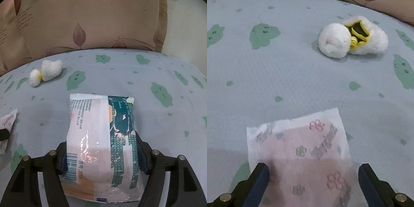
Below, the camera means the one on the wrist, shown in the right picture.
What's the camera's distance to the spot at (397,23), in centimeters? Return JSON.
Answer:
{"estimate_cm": 30.4}
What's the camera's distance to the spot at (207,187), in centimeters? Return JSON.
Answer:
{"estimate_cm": 10.0}
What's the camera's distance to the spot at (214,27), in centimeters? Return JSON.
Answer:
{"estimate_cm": 21.4}
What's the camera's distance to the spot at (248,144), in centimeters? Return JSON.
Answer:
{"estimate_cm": 12.4}
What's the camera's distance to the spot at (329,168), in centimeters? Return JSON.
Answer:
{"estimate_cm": 11.5}
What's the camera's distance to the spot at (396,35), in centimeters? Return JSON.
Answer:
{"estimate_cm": 27.1}
